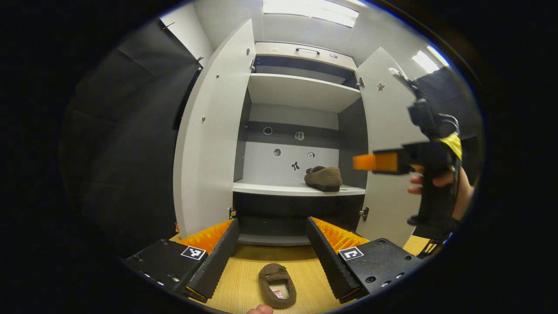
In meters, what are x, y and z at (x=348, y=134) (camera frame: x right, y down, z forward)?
(0.341, -0.133, 0.596)

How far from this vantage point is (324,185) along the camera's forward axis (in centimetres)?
41.5

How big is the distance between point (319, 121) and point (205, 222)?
0.713 meters

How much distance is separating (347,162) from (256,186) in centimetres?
43.9

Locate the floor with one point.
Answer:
(244, 278)

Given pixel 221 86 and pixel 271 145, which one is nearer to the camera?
pixel 221 86

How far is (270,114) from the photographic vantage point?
2.248 feet

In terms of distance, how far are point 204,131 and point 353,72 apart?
71.6cm

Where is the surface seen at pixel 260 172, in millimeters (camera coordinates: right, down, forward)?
(-84, 75, 694)

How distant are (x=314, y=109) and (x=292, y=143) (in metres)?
0.250

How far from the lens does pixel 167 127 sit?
0.682 meters

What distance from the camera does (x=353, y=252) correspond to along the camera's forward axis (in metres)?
0.062

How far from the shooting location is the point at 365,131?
1.499ft

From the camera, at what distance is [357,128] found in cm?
52.2

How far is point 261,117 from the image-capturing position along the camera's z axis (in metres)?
0.683

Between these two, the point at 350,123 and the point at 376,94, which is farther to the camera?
the point at 350,123

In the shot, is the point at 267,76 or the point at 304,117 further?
the point at 304,117

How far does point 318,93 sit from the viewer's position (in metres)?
0.544
